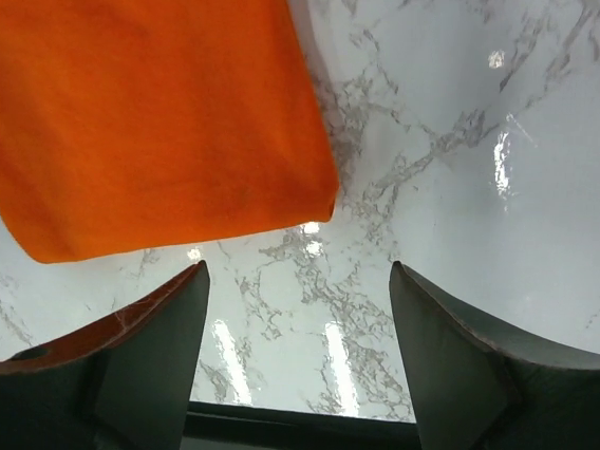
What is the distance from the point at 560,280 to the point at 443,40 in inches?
4.33

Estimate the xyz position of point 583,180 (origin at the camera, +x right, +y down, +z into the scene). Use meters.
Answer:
(0.107, -0.017, 0.153)

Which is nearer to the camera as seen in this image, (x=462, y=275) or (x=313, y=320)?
(x=462, y=275)

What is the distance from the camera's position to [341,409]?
0.24 metres

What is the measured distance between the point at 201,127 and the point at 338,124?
0.06 m

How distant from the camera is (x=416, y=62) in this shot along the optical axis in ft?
0.50

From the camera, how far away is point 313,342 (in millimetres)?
228

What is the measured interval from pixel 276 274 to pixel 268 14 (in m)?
0.12

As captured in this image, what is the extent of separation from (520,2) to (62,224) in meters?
0.23

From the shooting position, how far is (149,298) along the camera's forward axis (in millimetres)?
110

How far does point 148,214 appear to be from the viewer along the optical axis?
0.662 feet

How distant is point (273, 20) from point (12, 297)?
27.6 centimetres

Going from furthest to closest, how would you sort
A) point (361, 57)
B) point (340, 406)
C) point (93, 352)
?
point (340, 406), point (361, 57), point (93, 352)

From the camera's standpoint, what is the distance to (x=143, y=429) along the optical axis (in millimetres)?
89

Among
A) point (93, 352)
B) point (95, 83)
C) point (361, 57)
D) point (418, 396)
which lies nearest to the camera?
point (93, 352)

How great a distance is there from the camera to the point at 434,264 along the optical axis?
0.611 ft

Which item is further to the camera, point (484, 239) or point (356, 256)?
point (356, 256)

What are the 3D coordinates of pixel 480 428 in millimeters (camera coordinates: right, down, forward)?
(33, 37, 75)

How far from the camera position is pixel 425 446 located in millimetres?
109

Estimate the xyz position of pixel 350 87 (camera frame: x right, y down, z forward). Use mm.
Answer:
(20, -55, 164)

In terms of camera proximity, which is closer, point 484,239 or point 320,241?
point 484,239

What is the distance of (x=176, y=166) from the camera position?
0.19 metres
